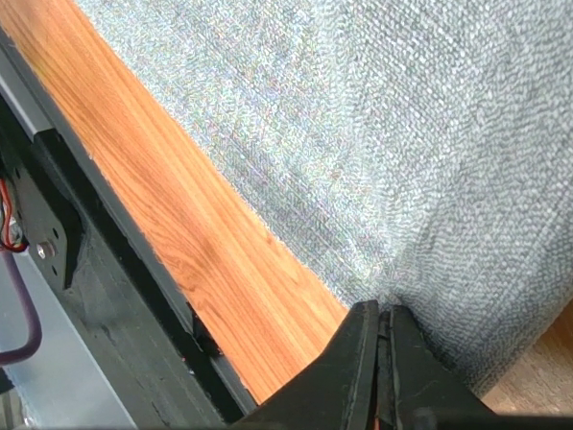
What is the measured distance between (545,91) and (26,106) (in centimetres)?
28.9

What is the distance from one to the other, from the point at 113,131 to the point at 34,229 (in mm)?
136

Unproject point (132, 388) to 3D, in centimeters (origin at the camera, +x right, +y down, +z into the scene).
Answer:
(-8.4, 9.6, 35.4)

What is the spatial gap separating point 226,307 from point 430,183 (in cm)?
12.8

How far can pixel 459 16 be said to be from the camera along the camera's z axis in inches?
4.24

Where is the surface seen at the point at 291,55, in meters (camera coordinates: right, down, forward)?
(0.002, -0.038, 0.149)

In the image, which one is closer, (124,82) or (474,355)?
(474,355)

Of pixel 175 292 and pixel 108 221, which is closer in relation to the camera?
pixel 175 292

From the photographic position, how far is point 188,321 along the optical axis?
0.290 metres

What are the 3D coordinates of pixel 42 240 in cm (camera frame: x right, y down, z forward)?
(-13.1, 1.5, 36.0)

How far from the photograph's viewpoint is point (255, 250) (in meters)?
0.201

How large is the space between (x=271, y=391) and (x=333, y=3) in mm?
150

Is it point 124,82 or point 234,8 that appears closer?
point 234,8

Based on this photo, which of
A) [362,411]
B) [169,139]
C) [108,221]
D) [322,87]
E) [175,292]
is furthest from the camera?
[108,221]

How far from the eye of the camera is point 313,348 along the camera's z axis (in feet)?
0.639

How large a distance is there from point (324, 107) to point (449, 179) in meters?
0.039

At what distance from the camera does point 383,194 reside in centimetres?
13.8

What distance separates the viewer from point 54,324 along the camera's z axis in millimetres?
448

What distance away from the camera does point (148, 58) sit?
19.7 centimetres

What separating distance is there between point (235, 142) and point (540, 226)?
9.6 cm

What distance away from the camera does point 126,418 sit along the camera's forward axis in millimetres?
390

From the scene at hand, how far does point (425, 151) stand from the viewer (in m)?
0.124

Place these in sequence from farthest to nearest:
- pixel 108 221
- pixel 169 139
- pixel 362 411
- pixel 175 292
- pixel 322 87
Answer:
pixel 108 221
pixel 175 292
pixel 169 139
pixel 322 87
pixel 362 411
